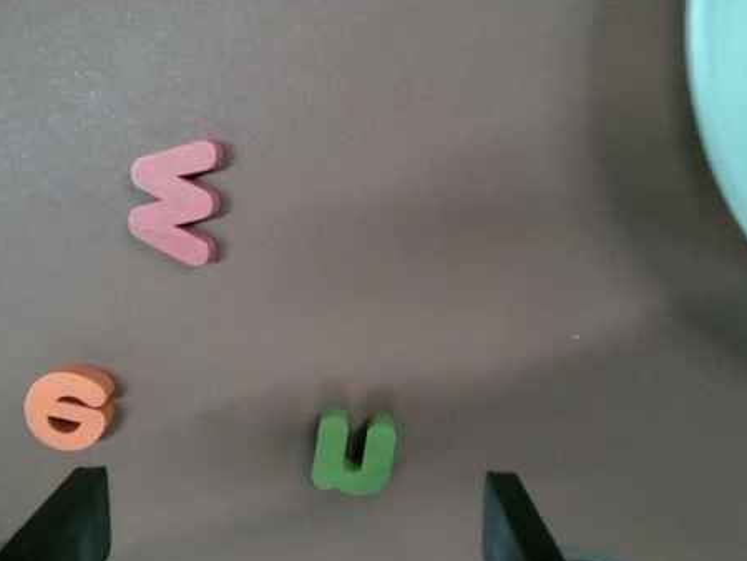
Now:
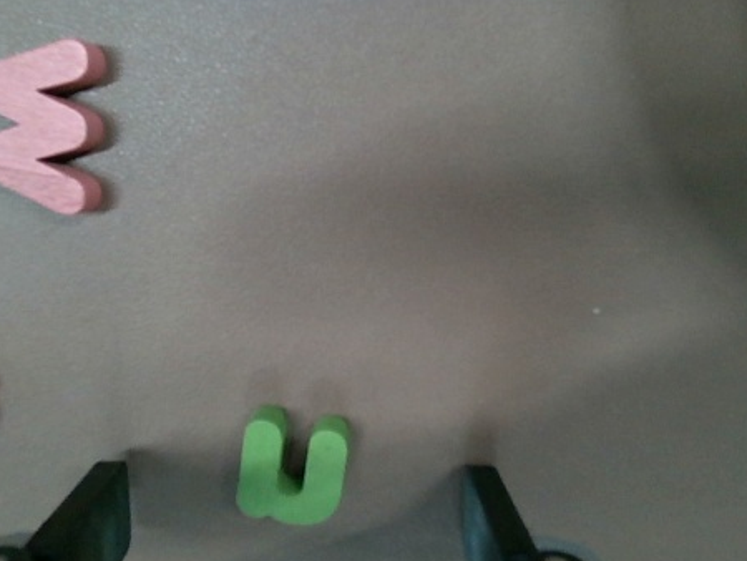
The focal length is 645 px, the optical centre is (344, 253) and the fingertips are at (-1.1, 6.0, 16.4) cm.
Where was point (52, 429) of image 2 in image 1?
[168, 423]
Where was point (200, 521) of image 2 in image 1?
[283, 489]
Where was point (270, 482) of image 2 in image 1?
[338, 462]
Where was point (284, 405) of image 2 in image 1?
[347, 404]
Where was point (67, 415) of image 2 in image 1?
[180, 413]
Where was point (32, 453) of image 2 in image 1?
[151, 443]
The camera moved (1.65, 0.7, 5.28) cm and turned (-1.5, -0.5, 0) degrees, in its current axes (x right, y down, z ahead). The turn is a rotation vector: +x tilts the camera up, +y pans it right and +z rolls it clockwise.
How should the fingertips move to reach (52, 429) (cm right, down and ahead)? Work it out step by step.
In image 1: (168, 423)
Lens distortion: small
With the camera's turn undone = (168, 423) rotated by (1.5, 0.5, 0) degrees = (175, 405)
Disparity in x = 175 - 52 = 123 px
Pixels from centre = 175 - 344 = -169 px
Depth = (focal length · move right - pixels from centre · move ahead) / disparity = (645 · 1.65 - (-169) · 5.28) / 123 = (1064.25 - (-892.32)) / 123 = 1956.57 / 123 = 15.9 cm
Right of the camera = (x - centre x) · depth / focal length = (52 - 344) · 15.9 / 645 = -7.2 cm
Down from the camera = (y - centre y) · depth / focal length = (429 - 253) · 15.9 / 645 = 4.3 cm
From the fingertips = (right, down, depth) - fingertips = (-7.2, 4.3, 15.9) - (-1.1, 6.0, 16.4) = (-6.1, -1.7, -0.5) cm
Between the fingers? no
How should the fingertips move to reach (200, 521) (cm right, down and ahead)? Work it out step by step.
In image 1: (283, 489)
Lens distortion: small
With the camera's turn undone = (283, 489) rotated by (1.5, 0.5, 0) degrees = (289, 470)
Disparity in x = 289 - 200 = 89 px
Pixels from centre = 289 - 344 = -55 px
Depth = (focal length · move right - pixels from centre · move ahead) / disparity = (645 · 1.65 - (-55) · 5.28) / 89 = (1064.25 - (-290.4)) / 89 = 1354.65 / 89 = 15.2 cm
Right of the camera = (x - centre x) · depth / focal length = (200 - 344) · 15.2 / 645 = -3.4 cm
Down from the camera = (y - centre y) · depth / focal length = (521 - 253) · 15.2 / 645 = 6.3 cm
From the fingertips = (right, down, depth) - fingertips = (-3.4, 6.3, 15.2) - (-1.1, 6.0, 16.4) = (-2.3, 0.3, -1.2) cm
Between the fingers? maybe
